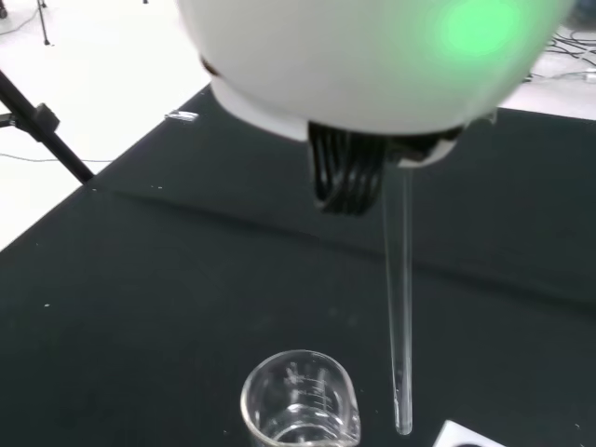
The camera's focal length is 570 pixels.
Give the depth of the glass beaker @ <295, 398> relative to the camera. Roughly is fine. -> 0.39 m
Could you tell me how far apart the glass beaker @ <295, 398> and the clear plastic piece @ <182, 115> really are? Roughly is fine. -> 0.54 m
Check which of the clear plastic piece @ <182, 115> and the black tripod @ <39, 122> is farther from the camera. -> the clear plastic piece
